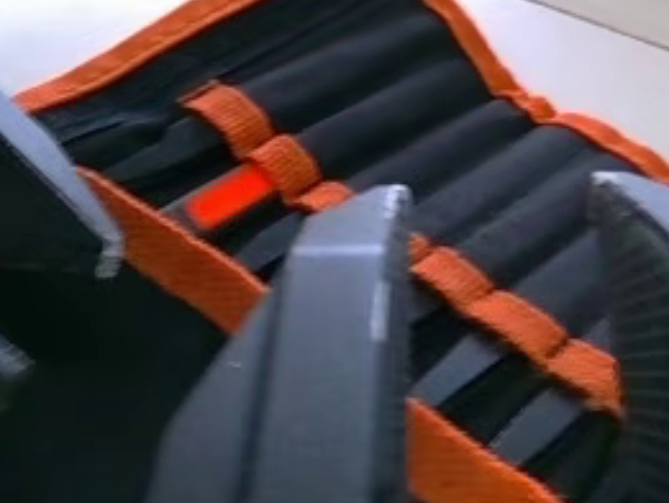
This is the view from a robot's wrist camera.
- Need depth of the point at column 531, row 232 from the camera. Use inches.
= 7.8
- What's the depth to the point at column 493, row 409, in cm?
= 17.0
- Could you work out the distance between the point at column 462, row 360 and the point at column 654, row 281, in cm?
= 9.8
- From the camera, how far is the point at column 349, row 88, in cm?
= 22.2
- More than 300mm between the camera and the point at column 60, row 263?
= No.
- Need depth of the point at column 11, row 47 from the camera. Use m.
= 0.243
